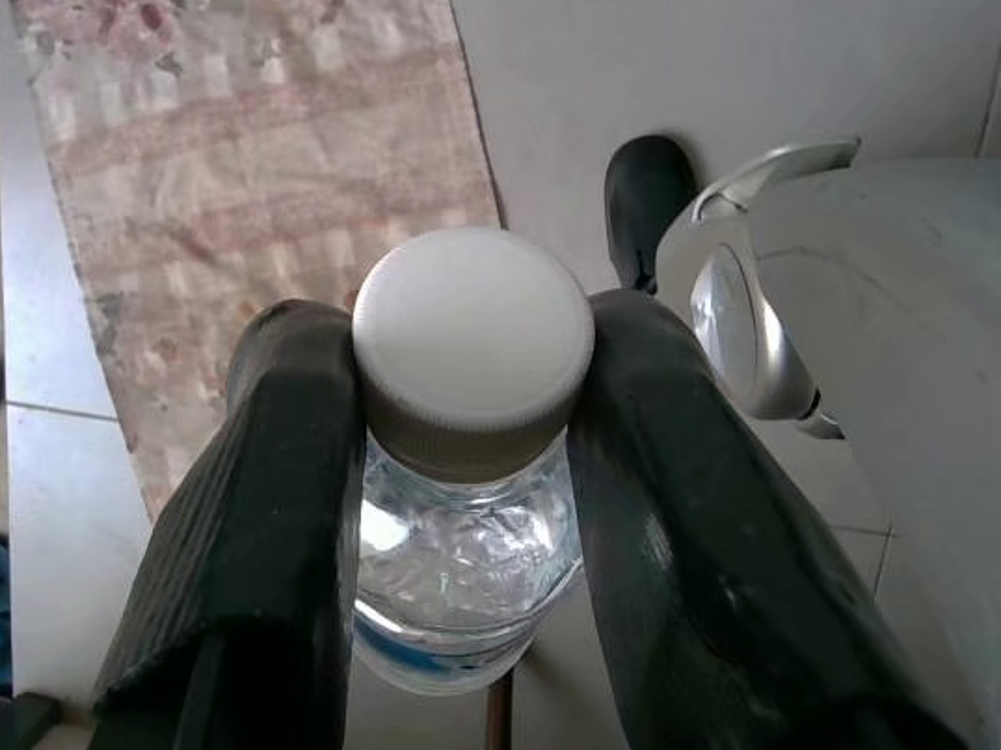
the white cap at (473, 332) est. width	2.5 cm
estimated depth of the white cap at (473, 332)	8.1 cm
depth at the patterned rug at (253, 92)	67.1 cm
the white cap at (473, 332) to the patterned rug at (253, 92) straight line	63.7 cm
